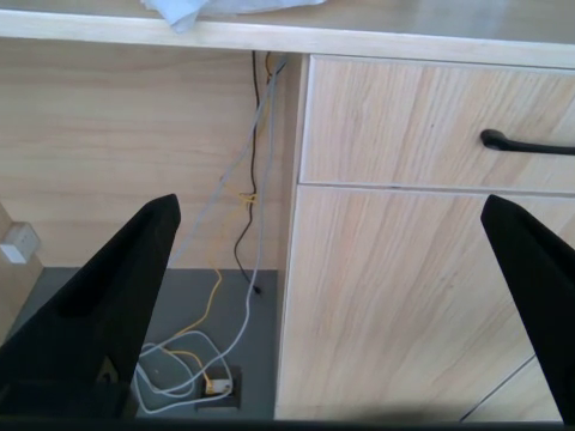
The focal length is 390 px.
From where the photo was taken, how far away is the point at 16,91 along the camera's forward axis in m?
0.882

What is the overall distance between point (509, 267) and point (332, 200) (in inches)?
11.63

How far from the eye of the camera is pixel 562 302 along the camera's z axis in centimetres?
9.1

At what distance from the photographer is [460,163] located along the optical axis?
0.375 m

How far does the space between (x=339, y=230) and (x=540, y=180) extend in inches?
8.00

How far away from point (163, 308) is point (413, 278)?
0.884 m

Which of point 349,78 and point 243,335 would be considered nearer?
point 349,78

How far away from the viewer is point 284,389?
773 millimetres

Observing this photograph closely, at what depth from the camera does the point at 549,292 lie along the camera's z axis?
0.315 feet

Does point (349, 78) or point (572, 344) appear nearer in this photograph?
point (572, 344)

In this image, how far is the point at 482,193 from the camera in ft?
1.326

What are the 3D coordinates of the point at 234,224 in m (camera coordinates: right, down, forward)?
(-0.141, 0.030, 1.145)

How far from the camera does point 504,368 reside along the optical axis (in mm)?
715

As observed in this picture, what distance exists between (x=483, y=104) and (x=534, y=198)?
14.0cm

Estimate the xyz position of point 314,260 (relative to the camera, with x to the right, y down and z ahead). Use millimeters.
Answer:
(34, 55, 481)

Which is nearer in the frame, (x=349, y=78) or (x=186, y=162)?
(x=349, y=78)

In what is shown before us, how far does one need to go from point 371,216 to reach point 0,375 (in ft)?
1.248

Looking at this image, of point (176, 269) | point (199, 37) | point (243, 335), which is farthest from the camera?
point (176, 269)

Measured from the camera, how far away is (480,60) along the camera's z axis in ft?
0.994

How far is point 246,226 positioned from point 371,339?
597mm

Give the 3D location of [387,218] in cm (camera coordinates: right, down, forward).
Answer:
(10.8, 0.5, 42.9)

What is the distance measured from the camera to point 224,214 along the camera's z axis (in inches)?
44.04

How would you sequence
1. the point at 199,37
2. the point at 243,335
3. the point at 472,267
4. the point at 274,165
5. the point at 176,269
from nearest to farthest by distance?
the point at 199,37, the point at 472,267, the point at 274,165, the point at 243,335, the point at 176,269
